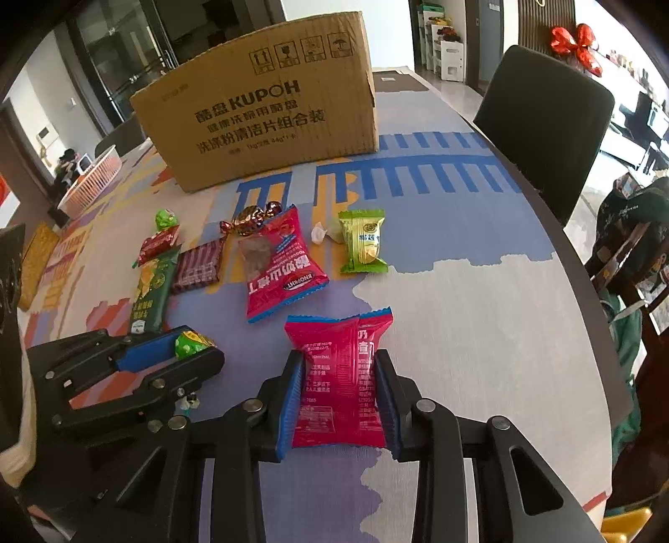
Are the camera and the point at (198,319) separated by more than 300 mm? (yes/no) no
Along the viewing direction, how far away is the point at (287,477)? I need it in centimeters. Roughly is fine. 11 cm
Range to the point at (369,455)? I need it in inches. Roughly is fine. 4 in
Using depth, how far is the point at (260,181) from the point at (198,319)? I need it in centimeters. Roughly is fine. 16 cm
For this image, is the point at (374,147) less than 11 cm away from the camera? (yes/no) no
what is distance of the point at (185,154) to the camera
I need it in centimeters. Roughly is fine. 21 cm
